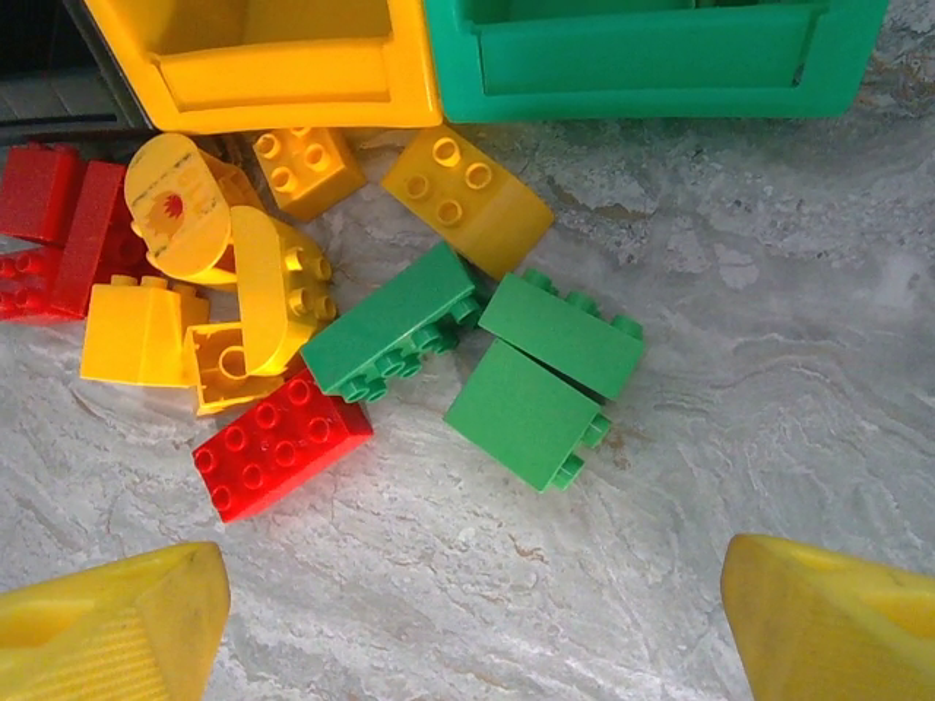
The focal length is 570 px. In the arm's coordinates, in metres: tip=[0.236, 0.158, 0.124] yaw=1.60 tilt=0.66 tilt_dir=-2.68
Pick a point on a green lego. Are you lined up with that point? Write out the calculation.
Green lego: pixel (514, 409)
Where the gripper would land, going straight down: (572, 497)
Error right in the image ≈ -0.012 m
Error up in the image ≈ 0.029 m
Image right, in the arm's axes = (cos(yaw), sin(yaw)) = (cos(1.60), sin(1.60)) = (-0.029, 1.000)
Image up, in the arm's axes = (-sin(yaw), cos(yaw)) = (-1.000, -0.029)
Move = error right × image right + error up × image up = -0.012 × (-0.029, 1.000) + 0.029 × (-1.000, -0.029) = (-0.029, -0.013) m
Goal = tip + move = (0.236, 0.158) + (-0.029, -0.013) = (0.207, 0.145) m
Distance to move = √((-0.029)² + (-0.013)²) = 0.032 m
Lined up (within 0.02 m)? 0.032 ≥ 0.02, so no
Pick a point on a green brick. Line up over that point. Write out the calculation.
Green brick: pixel (566, 335)
Where the gripper would land, going straight down: (572, 497)
Error right in the image ≈ 0.004 m
Error up in the image ≈ 0.051 m
Image right, in the arm's axes = (cos(yaw), sin(yaw)) = (cos(1.60), sin(1.60)) = (-0.029, 1.000)
Image up, in the arm's axes = (-sin(yaw), cos(yaw)) = (-1.000, -0.029)
Move = error right × image right + error up × image up = 0.004 × (-0.029, 1.000) + 0.051 × (-1.000, -0.029) = (-0.051, 0.003) m
Goal = tip + move = (0.236, 0.158) + (-0.051, 0.003) = (0.185, 0.161) m
Distance to move = √((-0.051)² + 0.003²) = 0.051 m
Lined up before the move (within 0.02 m)? 0.051 ≥ 0.02, so no
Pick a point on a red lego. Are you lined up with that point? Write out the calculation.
Red lego: pixel (40, 183)
Where the gripper would land, going straight down: (572, 497)
Error right in the image ≈ -0.216 m
Error up in the image ≈ 0.132 m
Image right, in the arm's axes = (cos(yaw), sin(yaw)) = (cos(1.60), sin(1.60)) = (-0.029, 1.000)
Image up, in the arm's axes = (-sin(yaw), cos(yaw)) = (-1.000, -0.029)
Move = error right × image right + error up × image up = -0.216 × (-0.029, 1.000) + 0.132 × (-1.000, -0.029) = (-0.126, -0.220) m
Goal = tip + move = (0.236, 0.158) + (-0.126, -0.220) = (0.110, -0.062) m
Distance to move = √((-0.126)² + (-0.220)²) = 0.254 m
Lined up (within 0.02 m)? 0.254 ≥ 0.02, so no
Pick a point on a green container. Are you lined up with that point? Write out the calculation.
Green container: pixel (514, 59)
Where the gripper would land, going straight down: (572, 497)
Error right in the image ≈ -0.005 m
Error up in the image ≈ 0.134 m
Image right, in the arm's axes = (cos(yaw), sin(yaw)) = (cos(1.60), sin(1.60)) = (-0.029, 1.000)
Image up, in the arm's axes = (-sin(yaw), cos(yaw)) = (-1.000, -0.029)
Move = error right × image right + error up × image up = -0.005 × (-0.029, 1.000) + 0.134 × (-1.000, -0.029) = (-0.134, -0.009) m
Goal = tip + move = (0.236, 0.158) + (-0.134, -0.009) = (0.102, 0.149) m
Distance to move = √((-0.134)² + (-0.009)²) = 0.134 m
Lined up (within 0.02 m)? 0.134 ≥ 0.02, so no
